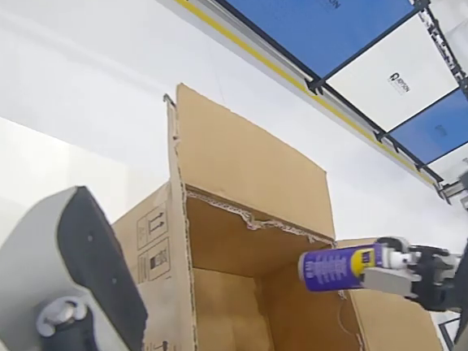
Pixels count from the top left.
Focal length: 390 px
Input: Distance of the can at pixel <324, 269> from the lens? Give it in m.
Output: Around 0.414 m.
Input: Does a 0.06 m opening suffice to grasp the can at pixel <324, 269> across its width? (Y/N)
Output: Y
